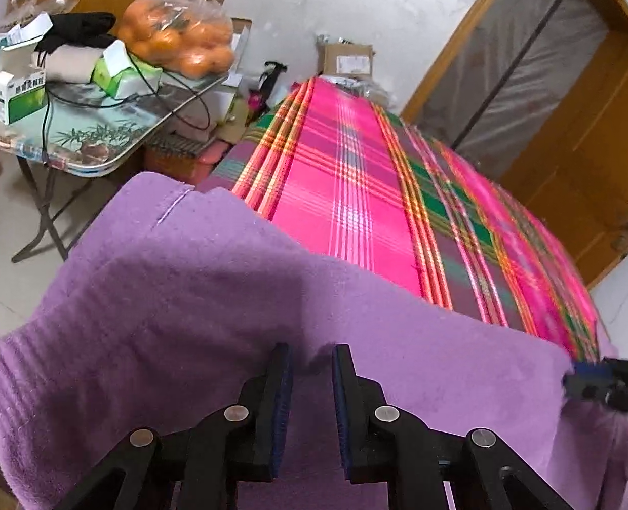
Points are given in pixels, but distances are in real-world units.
Straight-line distance, pixel [159, 81] to pixel [152, 204]: 61.2 centimetres.
Measured from the camera, the closer of pixel [152, 204] and pixel [446, 56] is pixel [152, 204].
Along the camera's viewing axis, pixel [313, 26] is 107.8 centimetres out.
The photo places pixel [233, 280] at a depth of 11.4 centimetres.
Measured from the camera, pixel [175, 291] is 10.0 centimetres away.
